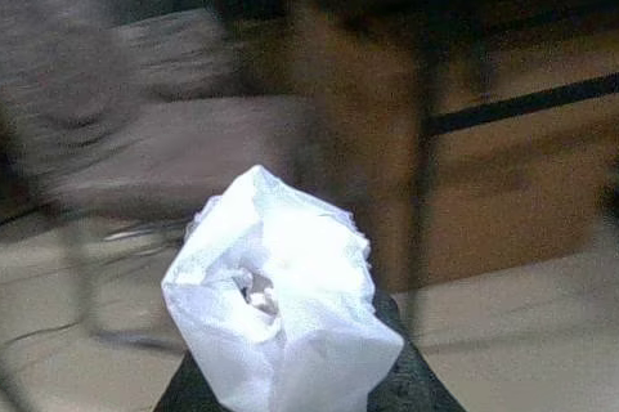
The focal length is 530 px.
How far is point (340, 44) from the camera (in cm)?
102.8
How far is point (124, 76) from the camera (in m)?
1.036
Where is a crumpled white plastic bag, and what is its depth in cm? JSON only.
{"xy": [276, 318], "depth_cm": 6.5}
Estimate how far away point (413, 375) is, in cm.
6.5
